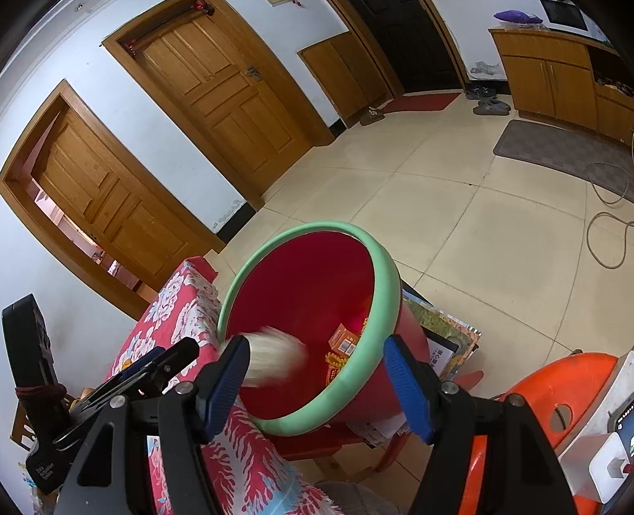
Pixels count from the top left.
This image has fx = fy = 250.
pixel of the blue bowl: not visible
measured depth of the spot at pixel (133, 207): 1.60 m
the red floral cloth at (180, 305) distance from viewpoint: 0.36 m
